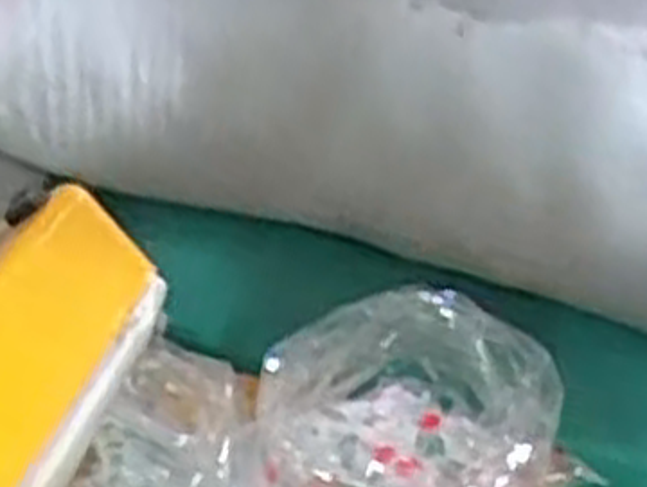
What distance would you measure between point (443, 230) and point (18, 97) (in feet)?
1.217

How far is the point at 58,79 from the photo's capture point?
119.5 cm

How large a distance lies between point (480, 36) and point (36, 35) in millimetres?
366

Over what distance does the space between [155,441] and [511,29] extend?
416 mm

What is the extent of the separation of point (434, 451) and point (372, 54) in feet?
1.136

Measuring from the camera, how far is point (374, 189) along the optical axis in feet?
3.692

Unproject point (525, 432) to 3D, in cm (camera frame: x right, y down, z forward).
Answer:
(12.8, 12.0, 87.7)

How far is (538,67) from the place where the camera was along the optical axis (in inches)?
41.65

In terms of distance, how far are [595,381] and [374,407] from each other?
11.79 inches

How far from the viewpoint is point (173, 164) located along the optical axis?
1.270 meters

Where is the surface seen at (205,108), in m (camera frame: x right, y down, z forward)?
(-0.098, -0.113, 1.193)

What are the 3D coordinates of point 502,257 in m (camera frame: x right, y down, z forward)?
(0.145, 0.012, 1.127)

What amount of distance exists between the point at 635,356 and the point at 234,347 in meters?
0.403

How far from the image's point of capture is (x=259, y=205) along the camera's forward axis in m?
1.272

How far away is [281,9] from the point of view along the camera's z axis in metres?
1.226

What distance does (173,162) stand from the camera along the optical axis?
1266mm

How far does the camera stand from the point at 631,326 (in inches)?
45.50

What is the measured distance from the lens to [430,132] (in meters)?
1.072
